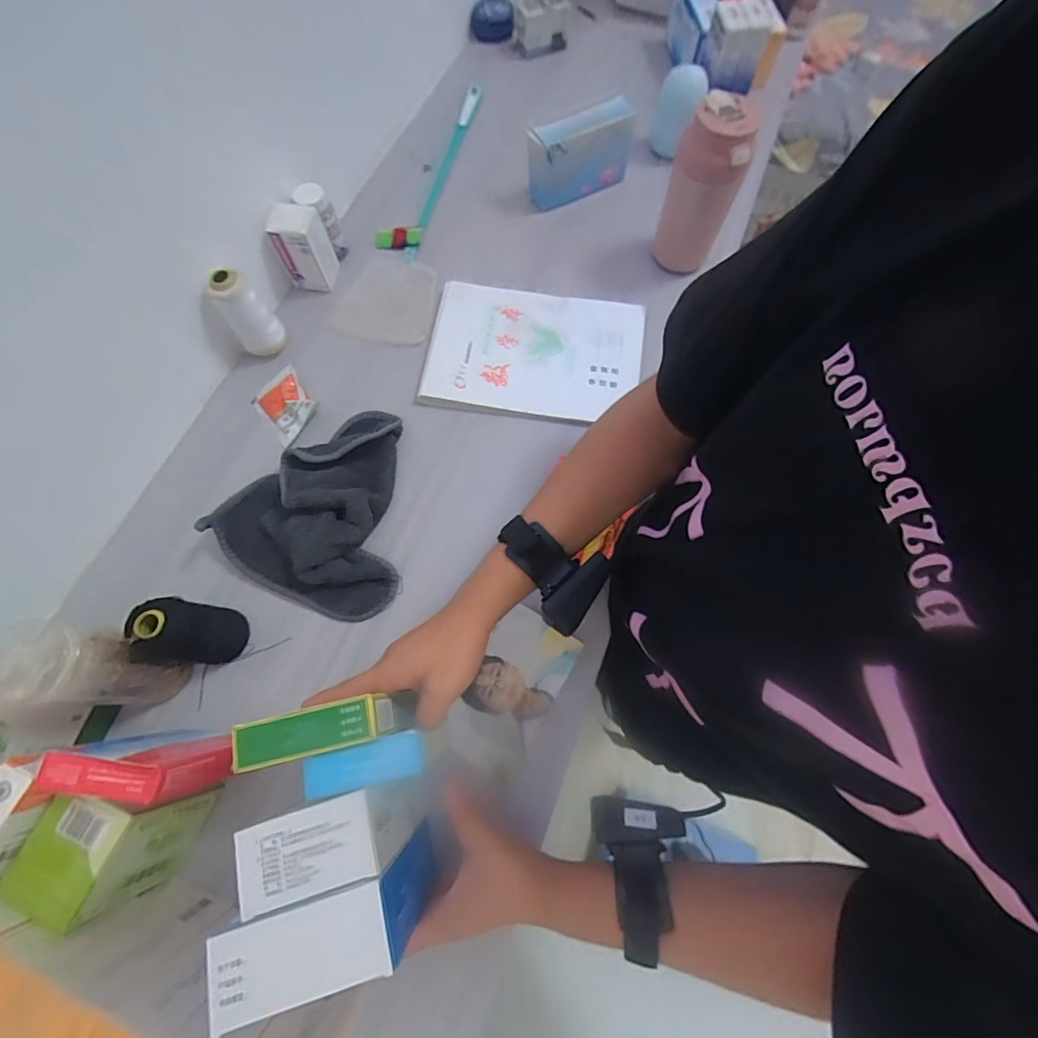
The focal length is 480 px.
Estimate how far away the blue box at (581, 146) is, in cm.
65.4
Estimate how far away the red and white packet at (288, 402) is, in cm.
56.8
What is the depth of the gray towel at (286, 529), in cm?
51.3
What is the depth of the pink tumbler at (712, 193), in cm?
56.8
